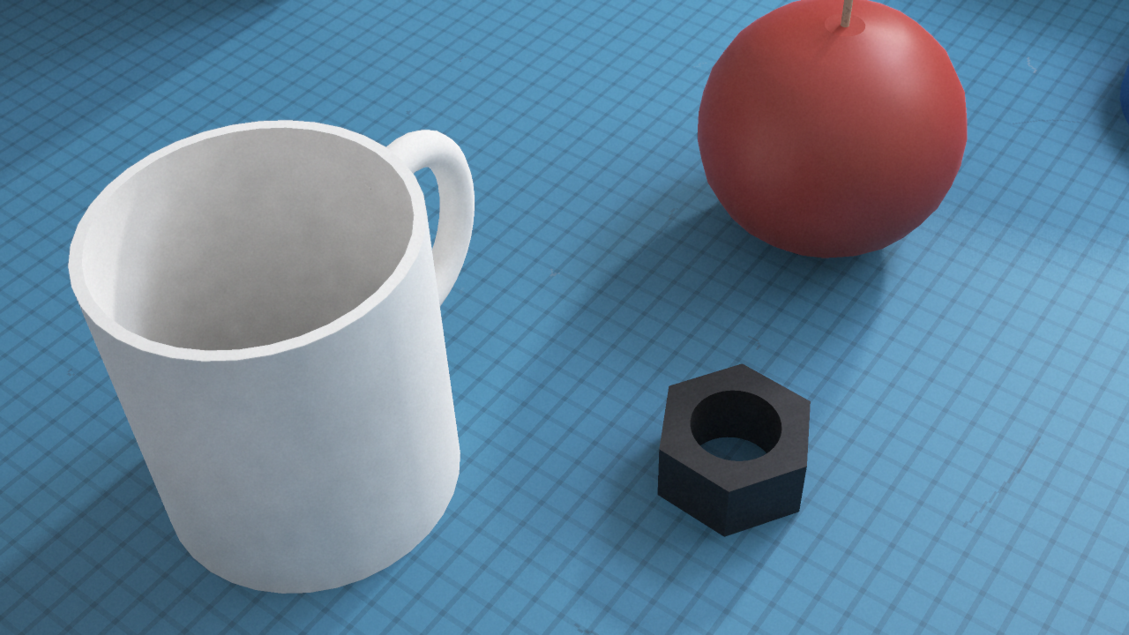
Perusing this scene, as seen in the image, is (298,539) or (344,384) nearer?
(344,384)

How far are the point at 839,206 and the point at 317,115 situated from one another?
204mm

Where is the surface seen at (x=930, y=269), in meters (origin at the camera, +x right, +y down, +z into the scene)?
(0.117, -0.015, 0.418)

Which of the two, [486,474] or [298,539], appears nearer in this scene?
[298,539]

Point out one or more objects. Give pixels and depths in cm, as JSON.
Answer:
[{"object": "mug", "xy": [312, 410], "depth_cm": 29.4}]

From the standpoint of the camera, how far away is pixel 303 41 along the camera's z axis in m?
0.516

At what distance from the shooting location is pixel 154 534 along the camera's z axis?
356 millimetres

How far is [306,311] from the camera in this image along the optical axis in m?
0.379

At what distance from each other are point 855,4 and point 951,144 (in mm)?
51

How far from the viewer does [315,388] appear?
28.9cm

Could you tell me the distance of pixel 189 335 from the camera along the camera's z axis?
36.2 cm

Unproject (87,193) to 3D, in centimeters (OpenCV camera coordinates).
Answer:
(-16.6, -4.3, 45.6)

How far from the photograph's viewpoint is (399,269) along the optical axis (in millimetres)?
294

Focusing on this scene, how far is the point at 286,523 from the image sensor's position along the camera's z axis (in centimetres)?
31.9

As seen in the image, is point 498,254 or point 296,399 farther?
point 498,254

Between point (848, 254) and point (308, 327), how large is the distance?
0.164 meters

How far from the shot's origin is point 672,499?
0.356 metres

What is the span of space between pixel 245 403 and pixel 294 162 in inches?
3.11
